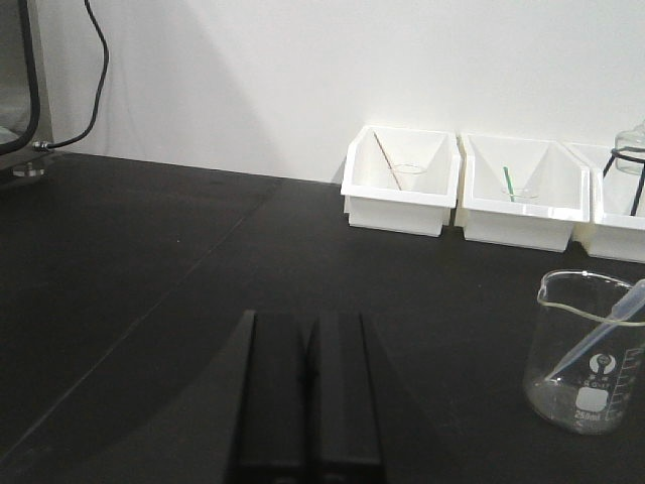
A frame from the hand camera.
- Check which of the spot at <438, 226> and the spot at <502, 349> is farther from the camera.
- The spot at <438, 226>
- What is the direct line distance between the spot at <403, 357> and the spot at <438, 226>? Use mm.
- 299 mm
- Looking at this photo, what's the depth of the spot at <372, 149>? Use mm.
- 835 mm
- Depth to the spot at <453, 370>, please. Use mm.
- 422 mm
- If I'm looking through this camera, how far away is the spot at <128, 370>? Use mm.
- 397 mm
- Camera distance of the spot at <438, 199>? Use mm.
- 666 mm
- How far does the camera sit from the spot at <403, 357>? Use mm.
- 435 mm
